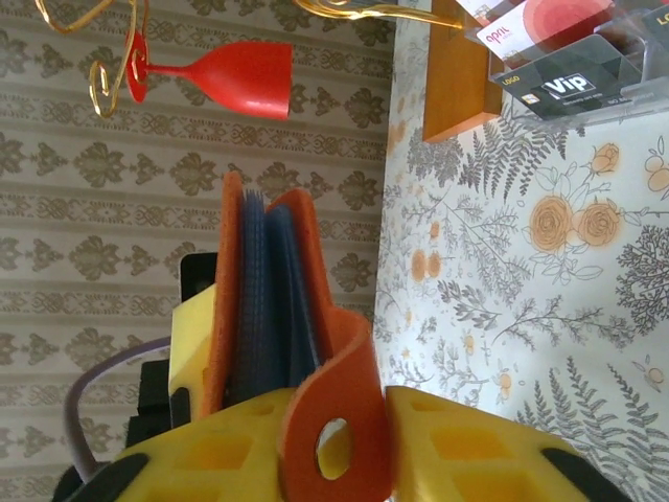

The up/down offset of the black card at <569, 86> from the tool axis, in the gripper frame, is 6 centimetres up.
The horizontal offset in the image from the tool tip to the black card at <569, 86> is 14 centimetres right.
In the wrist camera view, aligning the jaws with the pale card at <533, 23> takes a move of 11 centimetres right and 9 centimetres up.
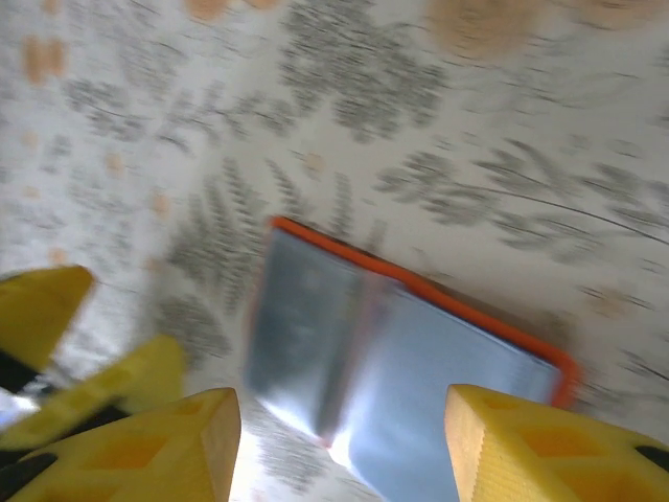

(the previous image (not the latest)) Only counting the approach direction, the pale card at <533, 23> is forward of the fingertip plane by 19 centimetres.
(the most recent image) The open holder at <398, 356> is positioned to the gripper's right.
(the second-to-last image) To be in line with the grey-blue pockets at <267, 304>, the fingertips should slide 2 centimetres left.
